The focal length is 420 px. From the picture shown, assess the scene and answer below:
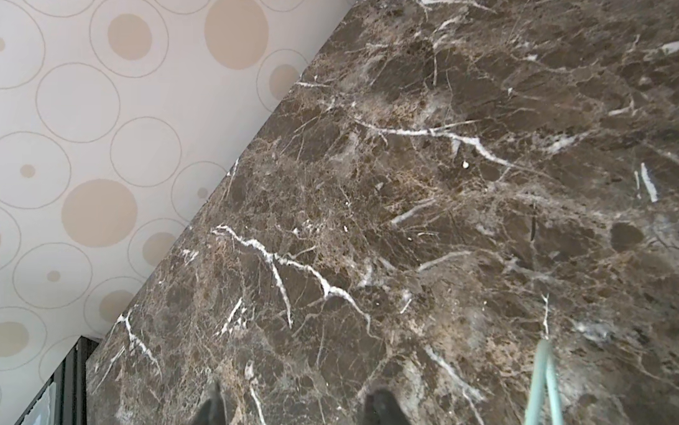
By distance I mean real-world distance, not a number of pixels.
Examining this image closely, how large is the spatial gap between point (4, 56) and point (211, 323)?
41.2cm

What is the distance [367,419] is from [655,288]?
0.212 meters

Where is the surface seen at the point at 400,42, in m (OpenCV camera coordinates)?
(0.071, -0.193, 0.500)

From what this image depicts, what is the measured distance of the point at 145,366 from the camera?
0.501m

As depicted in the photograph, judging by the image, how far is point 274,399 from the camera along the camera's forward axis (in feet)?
1.172

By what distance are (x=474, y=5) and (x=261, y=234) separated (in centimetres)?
33.1

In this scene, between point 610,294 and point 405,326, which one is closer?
point 610,294

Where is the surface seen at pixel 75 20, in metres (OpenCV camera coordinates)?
(-0.351, -0.238, 0.505)

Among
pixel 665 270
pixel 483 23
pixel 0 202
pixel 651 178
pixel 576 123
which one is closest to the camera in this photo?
pixel 665 270

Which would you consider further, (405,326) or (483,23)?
(483,23)

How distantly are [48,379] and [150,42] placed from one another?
20.77 inches

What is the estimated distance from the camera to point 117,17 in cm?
53.0

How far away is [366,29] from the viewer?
22.30 inches

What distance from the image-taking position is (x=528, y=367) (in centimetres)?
25.7

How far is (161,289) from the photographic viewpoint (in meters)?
0.571

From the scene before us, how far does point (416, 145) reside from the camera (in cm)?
39.7

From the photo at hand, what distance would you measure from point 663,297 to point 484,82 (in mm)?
214

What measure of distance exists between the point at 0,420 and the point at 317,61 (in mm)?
724

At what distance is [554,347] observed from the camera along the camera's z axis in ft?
0.833

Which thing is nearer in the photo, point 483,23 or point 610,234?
point 610,234

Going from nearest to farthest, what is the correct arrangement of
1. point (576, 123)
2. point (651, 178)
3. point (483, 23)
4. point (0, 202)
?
point (651, 178) < point (576, 123) < point (483, 23) < point (0, 202)

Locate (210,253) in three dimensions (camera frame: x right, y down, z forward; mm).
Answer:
(-170, 49, 538)

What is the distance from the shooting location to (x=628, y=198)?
0.267 metres
